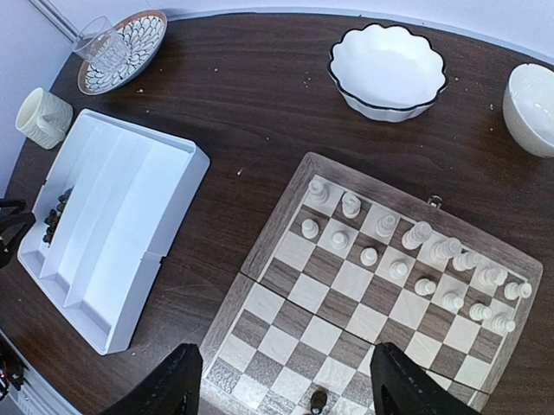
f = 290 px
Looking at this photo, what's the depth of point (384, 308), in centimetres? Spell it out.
Twenty-four centimetres
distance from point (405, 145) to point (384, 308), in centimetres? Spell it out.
Eighteen centimetres
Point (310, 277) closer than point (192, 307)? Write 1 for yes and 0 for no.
1
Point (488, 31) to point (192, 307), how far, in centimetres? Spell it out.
Fifty-eight centimetres
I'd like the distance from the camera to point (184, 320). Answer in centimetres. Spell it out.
Thirty-one centimetres
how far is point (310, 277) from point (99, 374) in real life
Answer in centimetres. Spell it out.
Thirty-three centimetres
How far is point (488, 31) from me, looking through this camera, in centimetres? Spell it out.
Thirty-three centimetres
